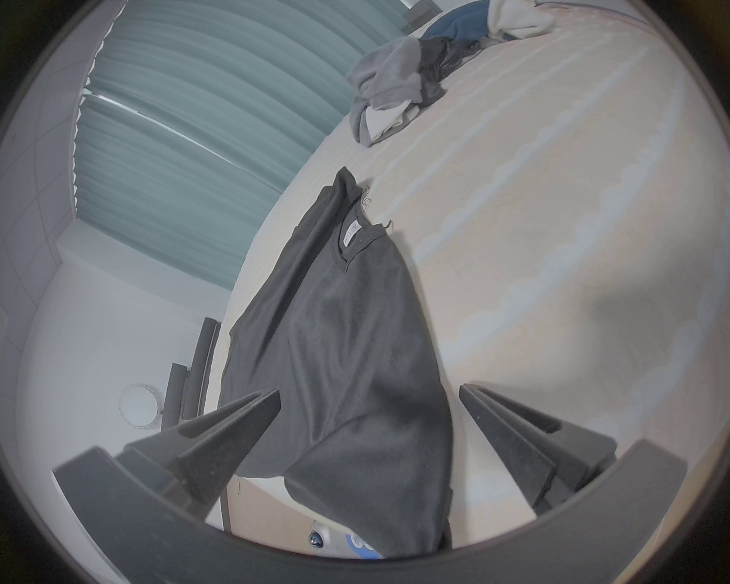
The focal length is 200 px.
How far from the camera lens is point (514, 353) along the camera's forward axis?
0.082 m

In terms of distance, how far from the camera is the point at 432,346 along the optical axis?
4.56 inches

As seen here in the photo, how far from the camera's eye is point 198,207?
1424 mm

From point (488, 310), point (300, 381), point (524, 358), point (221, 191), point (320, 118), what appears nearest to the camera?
point (524, 358)

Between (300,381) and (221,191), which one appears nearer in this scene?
(300,381)

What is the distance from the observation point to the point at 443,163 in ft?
0.556

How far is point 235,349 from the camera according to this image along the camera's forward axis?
471 mm

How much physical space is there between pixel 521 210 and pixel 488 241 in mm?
31

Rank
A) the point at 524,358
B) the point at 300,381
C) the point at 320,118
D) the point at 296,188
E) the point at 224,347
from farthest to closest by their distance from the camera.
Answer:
the point at 320,118
the point at 296,188
the point at 224,347
the point at 300,381
the point at 524,358

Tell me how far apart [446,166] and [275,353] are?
0.324 metres

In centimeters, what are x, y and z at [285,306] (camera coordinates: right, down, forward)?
(-12.9, 2.3, 30.9)

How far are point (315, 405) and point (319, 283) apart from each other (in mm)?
141

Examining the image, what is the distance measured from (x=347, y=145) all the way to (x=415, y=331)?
57.1 cm

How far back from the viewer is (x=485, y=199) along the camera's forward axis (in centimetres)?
12.3

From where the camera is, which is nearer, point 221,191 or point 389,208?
point 389,208

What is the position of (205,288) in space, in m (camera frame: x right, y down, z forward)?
(-2.073, -0.048, 2.141)

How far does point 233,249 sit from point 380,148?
2176 millimetres

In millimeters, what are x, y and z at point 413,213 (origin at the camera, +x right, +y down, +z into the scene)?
(47, -75, 177)

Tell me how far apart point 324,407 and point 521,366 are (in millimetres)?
153

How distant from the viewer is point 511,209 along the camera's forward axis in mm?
106

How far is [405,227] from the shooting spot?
17.8cm

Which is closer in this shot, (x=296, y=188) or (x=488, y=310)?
(x=488, y=310)

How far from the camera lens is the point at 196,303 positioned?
1.997 metres
